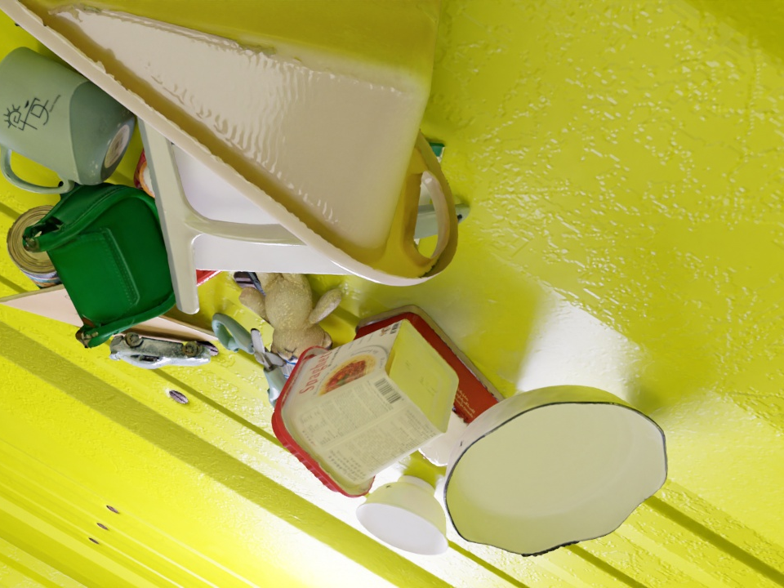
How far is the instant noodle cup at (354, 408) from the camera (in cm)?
63.7
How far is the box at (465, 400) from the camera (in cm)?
72.9
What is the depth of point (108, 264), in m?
0.646
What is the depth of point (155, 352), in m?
0.880
